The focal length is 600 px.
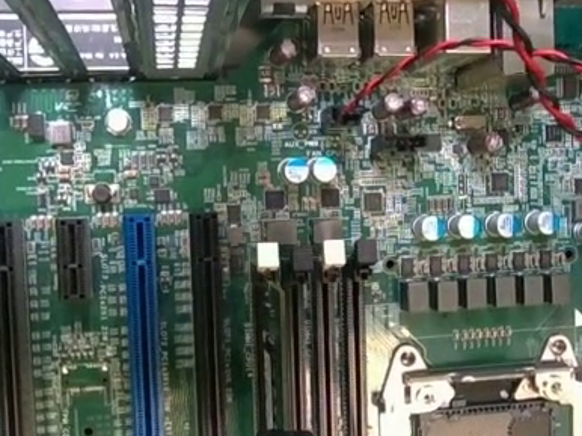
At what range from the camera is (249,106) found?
19.5 centimetres

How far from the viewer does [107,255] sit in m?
0.186

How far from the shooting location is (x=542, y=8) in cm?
18.1

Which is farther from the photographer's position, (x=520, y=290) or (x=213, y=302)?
(x=520, y=290)

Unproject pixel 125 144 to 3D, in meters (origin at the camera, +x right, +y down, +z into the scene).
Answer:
(-0.053, -0.024, 0.187)

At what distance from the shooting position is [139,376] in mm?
182

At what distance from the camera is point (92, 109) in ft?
0.604

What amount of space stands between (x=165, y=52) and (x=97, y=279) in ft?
0.248

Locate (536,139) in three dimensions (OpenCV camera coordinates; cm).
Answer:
(8.6, -2.8, 21.6)

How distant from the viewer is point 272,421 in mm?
196

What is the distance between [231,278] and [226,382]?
1.36 inches

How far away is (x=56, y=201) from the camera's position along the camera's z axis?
0.598ft

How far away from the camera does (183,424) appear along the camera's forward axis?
0.192 m

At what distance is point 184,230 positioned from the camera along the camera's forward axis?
0.627 feet

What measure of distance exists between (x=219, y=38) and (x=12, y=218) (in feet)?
0.287

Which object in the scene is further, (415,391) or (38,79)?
(415,391)

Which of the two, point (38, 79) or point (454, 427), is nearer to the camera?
point (38, 79)

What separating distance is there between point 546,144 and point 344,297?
9.1 centimetres

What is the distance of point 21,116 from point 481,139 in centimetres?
14.9

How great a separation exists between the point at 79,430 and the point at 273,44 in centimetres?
14.0

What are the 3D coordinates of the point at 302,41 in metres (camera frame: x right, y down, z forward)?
(0.003, -0.058, 0.196)
